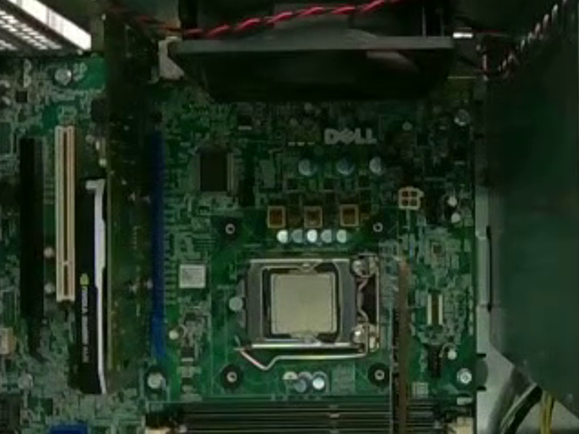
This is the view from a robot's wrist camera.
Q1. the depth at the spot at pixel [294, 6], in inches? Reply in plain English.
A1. The z-distance from the camera to the spot at pixel [294, 6] is 8.9 in.

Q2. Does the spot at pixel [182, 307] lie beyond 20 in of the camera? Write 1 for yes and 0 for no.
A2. 0

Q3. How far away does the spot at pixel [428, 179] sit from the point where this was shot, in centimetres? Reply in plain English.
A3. The camera is separated from the spot at pixel [428, 179] by 36.4 cm.

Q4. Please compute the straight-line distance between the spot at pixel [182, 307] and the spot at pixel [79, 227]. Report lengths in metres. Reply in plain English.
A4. The direct distance between the spot at pixel [182, 307] and the spot at pixel [79, 227] works out to 0.084 m.

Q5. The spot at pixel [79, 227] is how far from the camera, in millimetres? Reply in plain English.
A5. The camera sees the spot at pixel [79, 227] at a depth of 306 mm.

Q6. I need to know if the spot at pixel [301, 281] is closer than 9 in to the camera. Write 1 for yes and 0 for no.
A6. 0

